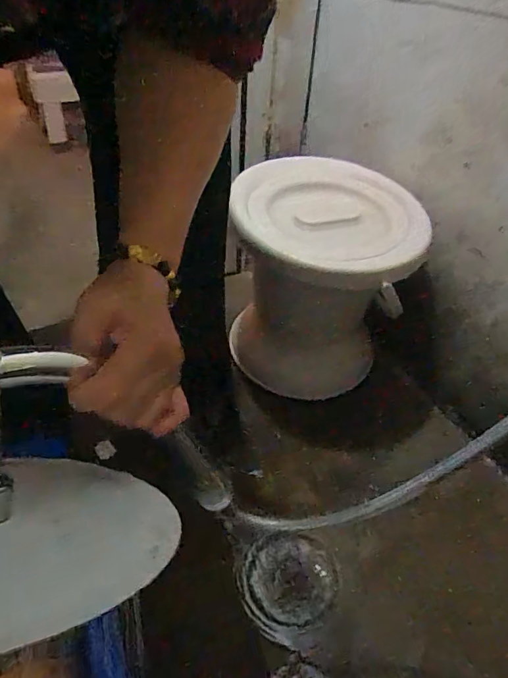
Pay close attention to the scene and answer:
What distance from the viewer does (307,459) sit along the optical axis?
0.776m

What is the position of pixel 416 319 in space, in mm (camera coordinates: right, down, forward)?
(265, -32, 754)

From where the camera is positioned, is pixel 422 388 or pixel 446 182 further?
pixel 422 388

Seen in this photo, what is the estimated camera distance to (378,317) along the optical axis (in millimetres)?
780

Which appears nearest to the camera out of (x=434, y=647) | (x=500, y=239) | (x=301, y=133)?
(x=434, y=647)

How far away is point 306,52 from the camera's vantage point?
882mm

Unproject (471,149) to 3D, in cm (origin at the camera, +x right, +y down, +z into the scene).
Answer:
(29.1, -25.4, 61.8)

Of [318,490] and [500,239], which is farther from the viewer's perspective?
[318,490]

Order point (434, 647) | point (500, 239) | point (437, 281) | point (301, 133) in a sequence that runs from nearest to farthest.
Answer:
point (434, 647), point (500, 239), point (437, 281), point (301, 133)

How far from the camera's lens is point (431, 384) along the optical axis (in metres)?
0.748

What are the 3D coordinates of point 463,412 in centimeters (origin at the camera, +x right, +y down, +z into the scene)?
(32.2, 11.3, 71.1)

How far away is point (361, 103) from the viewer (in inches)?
30.74

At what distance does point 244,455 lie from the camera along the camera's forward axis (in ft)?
2.530

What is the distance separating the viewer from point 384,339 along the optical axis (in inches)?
30.93

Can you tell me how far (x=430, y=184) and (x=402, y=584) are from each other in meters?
0.550

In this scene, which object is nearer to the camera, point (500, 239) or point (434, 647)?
point (434, 647)

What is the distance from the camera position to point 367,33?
29.02 inches

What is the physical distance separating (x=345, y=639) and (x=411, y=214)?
22.90 inches

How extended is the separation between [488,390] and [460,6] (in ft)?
1.676

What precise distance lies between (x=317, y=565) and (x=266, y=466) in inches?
7.34

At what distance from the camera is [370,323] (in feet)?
2.582

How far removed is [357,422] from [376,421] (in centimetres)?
3.2

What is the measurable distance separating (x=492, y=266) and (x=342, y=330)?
0.253 m
